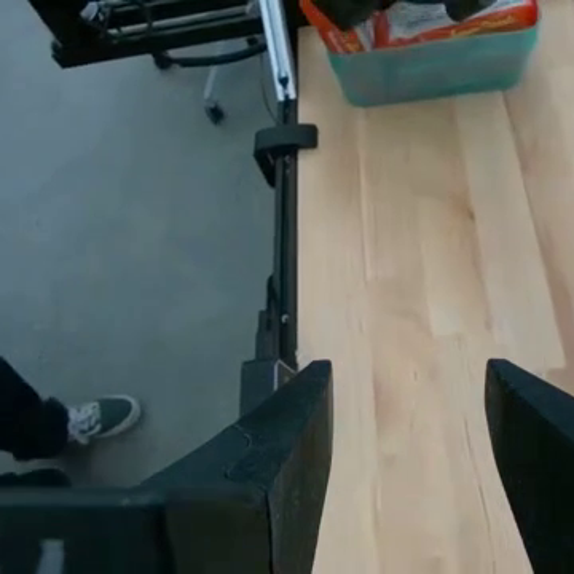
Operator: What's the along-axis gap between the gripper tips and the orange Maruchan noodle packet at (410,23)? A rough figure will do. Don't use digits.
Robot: sixteen inches
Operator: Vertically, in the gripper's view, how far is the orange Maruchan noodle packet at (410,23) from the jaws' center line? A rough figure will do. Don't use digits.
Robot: five inches up
